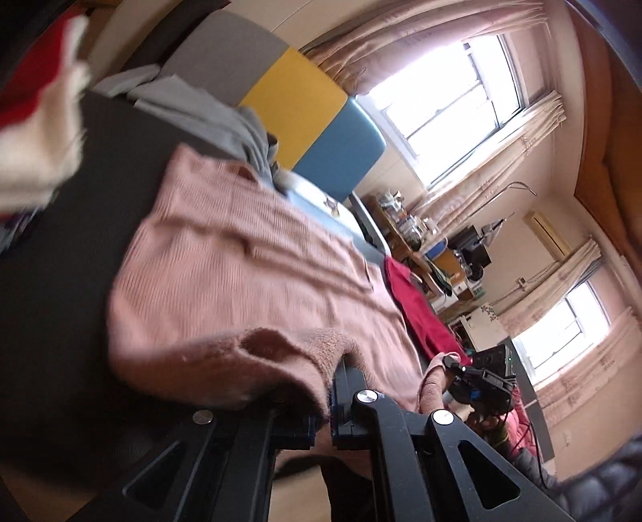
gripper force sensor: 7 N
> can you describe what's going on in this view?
a pink ribbed knit garment is held up by black grippers in a bright room with curtained windows. there are more clothes piled on a dark surface, and a padded panel in grey, yellow and blue stands behind them. a cluttered desk and a person's arm in red can be seen off to the right.
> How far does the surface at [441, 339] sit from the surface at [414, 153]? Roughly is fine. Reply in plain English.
The direct distance between the surface at [414, 153] and the surface at [441, 339] works out to 1432 millimetres.
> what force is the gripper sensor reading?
the gripper force sensor reads 7 N.
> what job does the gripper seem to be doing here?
handling or folding clothes
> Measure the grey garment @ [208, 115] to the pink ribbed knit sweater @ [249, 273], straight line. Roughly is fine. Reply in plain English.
The actual distance between the grey garment @ [208, 115] and the pink ribbed knit sweater @ [249, 273] is close to 639 millimetres.
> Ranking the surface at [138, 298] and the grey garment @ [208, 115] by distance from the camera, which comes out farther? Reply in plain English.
For the surface at [138, 298] versus the grey garment @ [208, 115], the deeper object is the grey garment @ [208, 115].
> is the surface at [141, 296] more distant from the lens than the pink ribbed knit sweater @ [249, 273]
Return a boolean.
false
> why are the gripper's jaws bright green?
they aren't green, the jaws are black.
